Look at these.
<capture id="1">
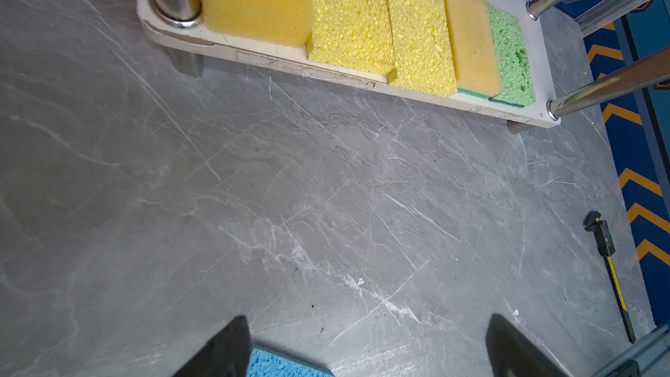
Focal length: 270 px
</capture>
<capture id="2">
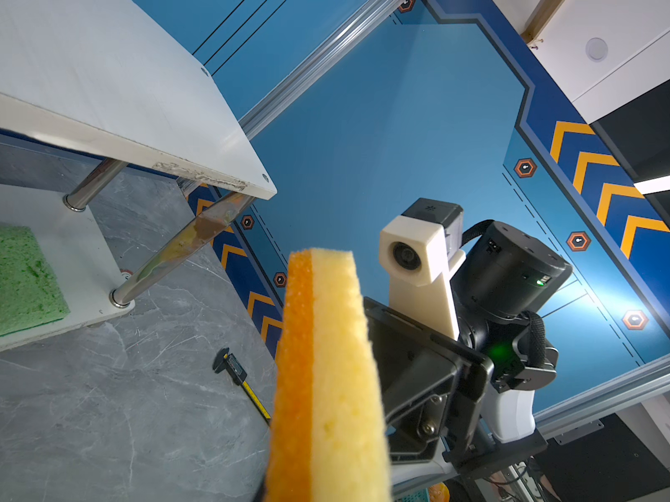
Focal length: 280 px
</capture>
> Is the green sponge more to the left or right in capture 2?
Left.
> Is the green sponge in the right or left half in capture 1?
Right.
